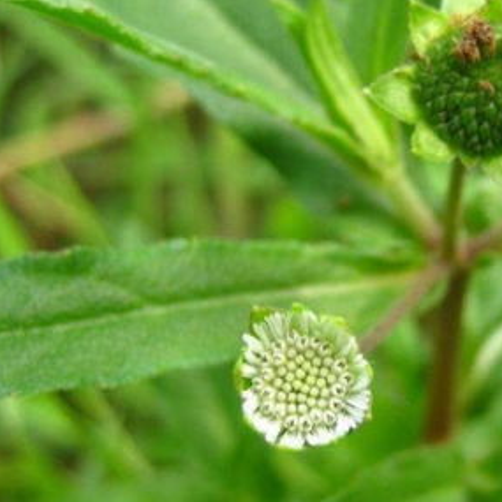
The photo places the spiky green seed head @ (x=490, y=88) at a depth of 4.3 in.
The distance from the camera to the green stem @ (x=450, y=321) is 5.1 in.
